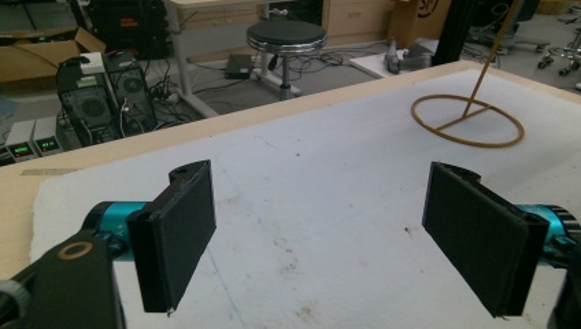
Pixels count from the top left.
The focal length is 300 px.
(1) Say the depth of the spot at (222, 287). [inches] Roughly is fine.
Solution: 9
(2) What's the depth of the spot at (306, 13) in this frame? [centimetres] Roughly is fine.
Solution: 276
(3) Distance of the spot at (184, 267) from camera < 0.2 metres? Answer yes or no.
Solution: Yes.
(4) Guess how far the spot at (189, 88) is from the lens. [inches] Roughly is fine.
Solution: 67
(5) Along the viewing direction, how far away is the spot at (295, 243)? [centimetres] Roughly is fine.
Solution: 26
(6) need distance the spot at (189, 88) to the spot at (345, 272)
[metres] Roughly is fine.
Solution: 1.68
